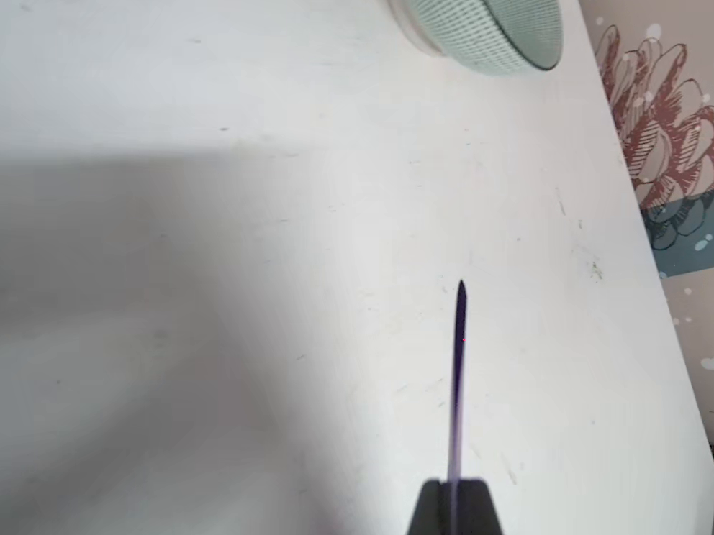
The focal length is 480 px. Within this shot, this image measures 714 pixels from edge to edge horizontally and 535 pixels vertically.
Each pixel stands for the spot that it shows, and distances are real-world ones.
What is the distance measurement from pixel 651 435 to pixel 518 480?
0.717 ft

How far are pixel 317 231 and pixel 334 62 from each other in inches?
2.78

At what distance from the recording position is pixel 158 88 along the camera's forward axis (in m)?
0.151

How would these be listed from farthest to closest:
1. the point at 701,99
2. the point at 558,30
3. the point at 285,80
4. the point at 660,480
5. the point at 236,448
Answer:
the point at 701,99
the point at 660,480
the point at 558,30
the point at 285,80
the point at 236,448

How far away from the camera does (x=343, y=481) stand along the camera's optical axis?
16.8 centimetres

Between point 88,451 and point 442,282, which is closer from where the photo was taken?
point 88,451

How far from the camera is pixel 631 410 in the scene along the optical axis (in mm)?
352

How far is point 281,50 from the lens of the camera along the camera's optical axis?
184mm

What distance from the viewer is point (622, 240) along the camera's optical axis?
0.425 metres

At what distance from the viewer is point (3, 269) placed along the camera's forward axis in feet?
0.401

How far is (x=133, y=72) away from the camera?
0.147m

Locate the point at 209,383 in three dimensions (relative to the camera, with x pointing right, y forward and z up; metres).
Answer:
(-0.037, 0.146, -0.028)

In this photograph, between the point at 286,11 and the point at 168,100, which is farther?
the point at 286,11

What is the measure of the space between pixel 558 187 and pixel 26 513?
12.86 inches

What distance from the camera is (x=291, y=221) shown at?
0.173m

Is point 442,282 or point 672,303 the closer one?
point 442,282

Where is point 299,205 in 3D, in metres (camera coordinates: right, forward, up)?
(-0.018, 0.176, 0.021)

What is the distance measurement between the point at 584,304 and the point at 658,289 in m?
0.220

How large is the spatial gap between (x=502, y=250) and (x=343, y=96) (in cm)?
12.3

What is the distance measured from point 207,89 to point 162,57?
0.014 m

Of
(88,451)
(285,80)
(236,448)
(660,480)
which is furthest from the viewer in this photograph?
(660,480)

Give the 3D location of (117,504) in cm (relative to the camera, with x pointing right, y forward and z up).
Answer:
(-5.1, 12.8, -4.9)

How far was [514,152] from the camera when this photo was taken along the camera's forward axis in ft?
0.991
